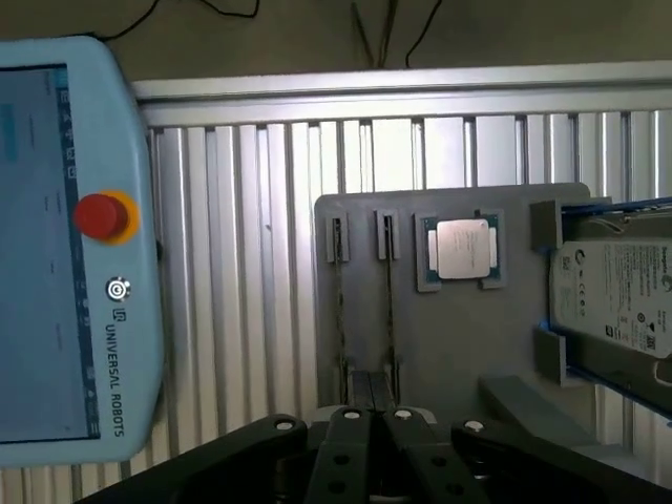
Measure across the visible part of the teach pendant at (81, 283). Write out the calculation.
True size ≈ 29.6 cm
Endpoints: (81, 37), (81, 462)
Apparent size = 462 − 37 = 425 px
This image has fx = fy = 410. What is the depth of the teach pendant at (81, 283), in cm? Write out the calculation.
Depth = focal length × true size / apparent size = 410 × 29.6 / 425 = 28.6 cm
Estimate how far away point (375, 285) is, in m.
0.312
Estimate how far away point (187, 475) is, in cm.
7.9
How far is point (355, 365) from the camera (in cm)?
31.3
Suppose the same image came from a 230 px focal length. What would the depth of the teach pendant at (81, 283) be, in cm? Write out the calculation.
Depth = focal length × true size / apparent size = 230 × 29.6 / 425 = 16.0 cm
